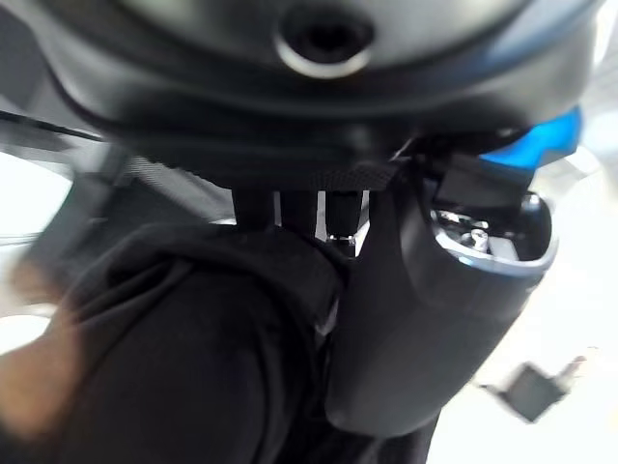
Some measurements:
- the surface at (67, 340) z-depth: 7.9cm
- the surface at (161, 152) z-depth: 6.6cm
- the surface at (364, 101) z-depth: 5.2cm
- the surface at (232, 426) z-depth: 7.6cm
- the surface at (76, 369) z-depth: 7.4cm
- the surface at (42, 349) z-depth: 7.7cm
